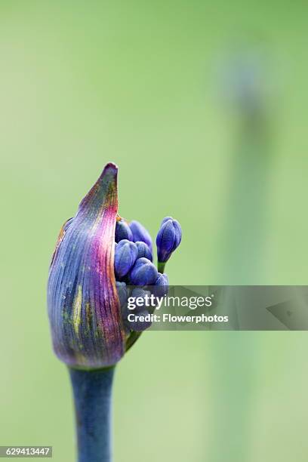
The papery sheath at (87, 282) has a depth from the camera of 25.3 cm.
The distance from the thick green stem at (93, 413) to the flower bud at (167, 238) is 4.8 cm.
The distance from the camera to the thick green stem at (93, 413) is 26.1 cm.
